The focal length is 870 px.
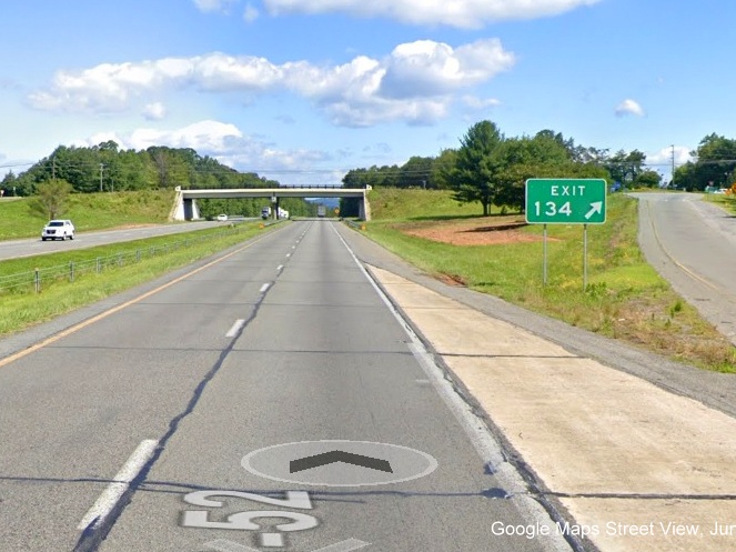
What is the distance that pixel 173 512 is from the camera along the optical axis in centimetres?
618

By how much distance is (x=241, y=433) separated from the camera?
862cm

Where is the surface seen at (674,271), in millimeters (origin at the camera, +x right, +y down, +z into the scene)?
(12133, -175, 34376)

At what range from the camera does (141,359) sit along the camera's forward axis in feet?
43.9

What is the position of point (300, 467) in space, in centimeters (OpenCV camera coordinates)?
(-58, 164, 744)

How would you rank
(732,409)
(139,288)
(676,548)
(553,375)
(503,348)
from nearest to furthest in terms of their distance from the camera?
(676,548)
(732,409)
(553,375)
(503,348)
(139,288)

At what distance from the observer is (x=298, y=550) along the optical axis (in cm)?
554

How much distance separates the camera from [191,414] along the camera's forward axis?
31.0ft

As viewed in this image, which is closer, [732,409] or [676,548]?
[676,548]

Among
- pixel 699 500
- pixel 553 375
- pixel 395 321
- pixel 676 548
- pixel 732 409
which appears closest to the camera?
pixel 676 548

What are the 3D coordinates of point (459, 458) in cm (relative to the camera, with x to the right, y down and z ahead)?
(82, 165, 785)

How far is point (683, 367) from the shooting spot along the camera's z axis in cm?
1391

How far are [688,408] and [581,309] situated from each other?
12614 millimetres

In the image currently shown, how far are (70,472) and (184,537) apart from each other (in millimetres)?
1875

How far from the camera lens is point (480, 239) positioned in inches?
2742

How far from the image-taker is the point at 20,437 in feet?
27.3

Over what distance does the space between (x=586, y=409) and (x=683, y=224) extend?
192 ft

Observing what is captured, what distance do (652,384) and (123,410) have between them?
7.02 m

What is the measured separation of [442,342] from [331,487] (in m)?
9.23

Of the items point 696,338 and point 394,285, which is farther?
point 394,285

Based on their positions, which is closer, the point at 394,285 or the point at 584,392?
the point at 584,392

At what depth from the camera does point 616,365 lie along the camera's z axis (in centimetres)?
1358

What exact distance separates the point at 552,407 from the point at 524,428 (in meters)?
1.24
